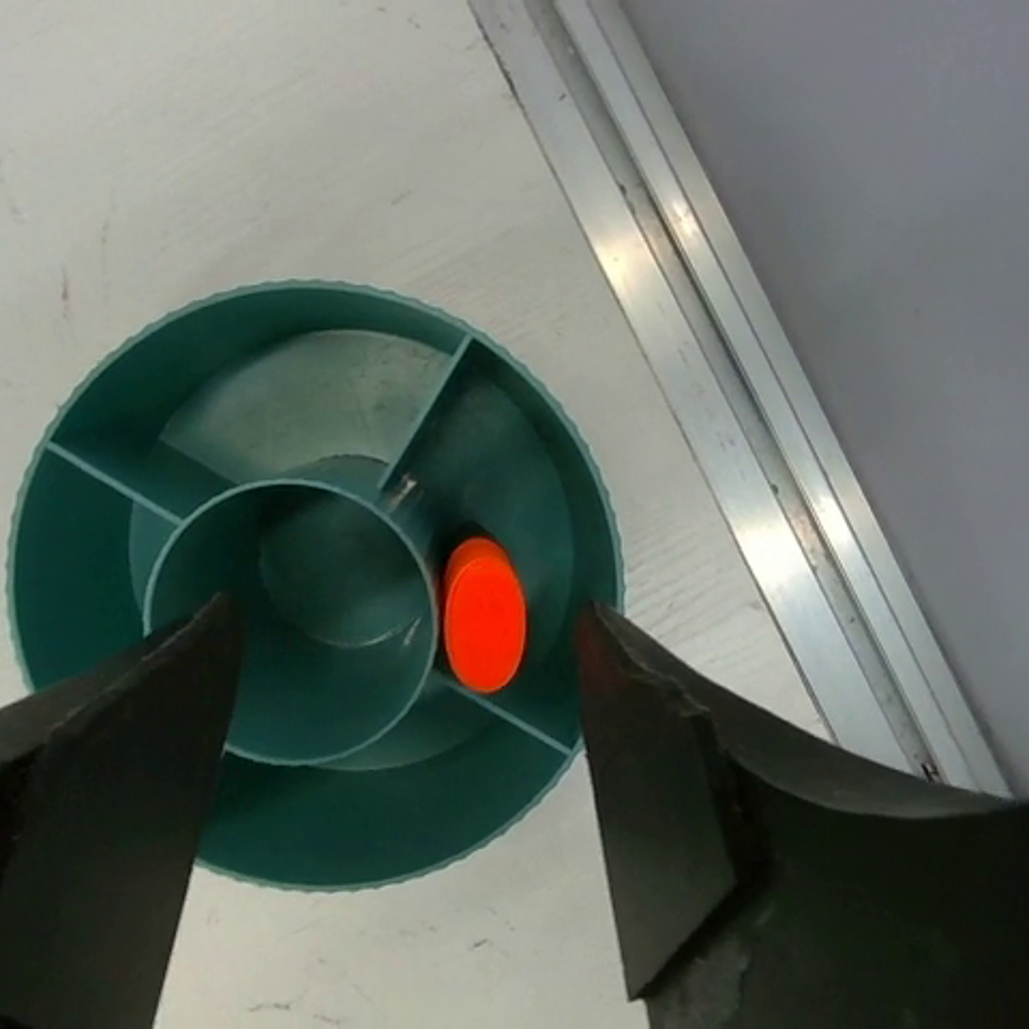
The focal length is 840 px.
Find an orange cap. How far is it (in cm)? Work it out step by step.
Pixel: (483, 614)
Endpoints: (442, 615), (526, 615)
Apparent size = 526 - 442 = 84 px
Physical size ~ 1.7 cm
Depth = focal length * physical size / apparent size = 840 * 1.7 / 84 = 17.0 cm
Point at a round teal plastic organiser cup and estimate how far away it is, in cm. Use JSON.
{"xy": [80, 539], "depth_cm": 23.2}
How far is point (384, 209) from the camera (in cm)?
28.3
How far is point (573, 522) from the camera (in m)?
0.254
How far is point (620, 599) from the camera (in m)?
0.198
